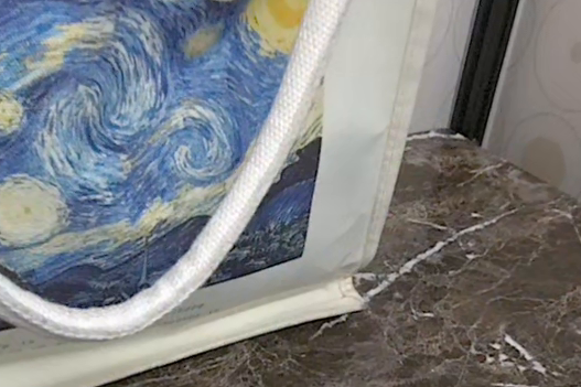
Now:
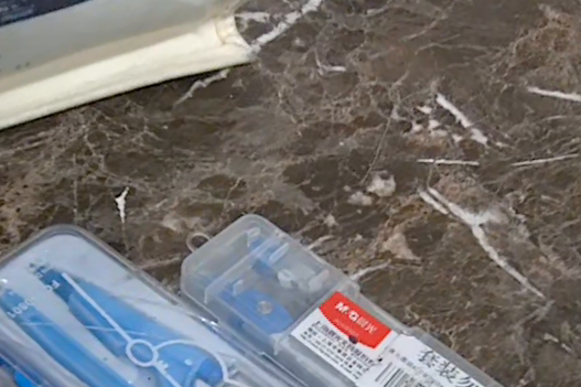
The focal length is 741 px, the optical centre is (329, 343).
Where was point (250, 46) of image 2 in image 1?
[362, 298]
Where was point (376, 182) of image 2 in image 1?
out of view
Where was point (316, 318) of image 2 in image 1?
out of view
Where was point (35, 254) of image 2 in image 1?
out of view
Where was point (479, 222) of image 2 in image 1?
out of view
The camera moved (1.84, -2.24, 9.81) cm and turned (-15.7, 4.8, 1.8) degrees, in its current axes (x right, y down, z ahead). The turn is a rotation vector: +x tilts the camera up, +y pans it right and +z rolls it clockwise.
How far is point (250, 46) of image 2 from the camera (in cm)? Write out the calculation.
In image 1: (362, 298)
Lens distortion: small, but non-square pixels can throw off triangulation
Depth ≈ 36.8 cm
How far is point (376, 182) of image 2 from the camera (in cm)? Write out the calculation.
In image 1: out of view, so can't triangulate
Depth ≈ 32.2 cm
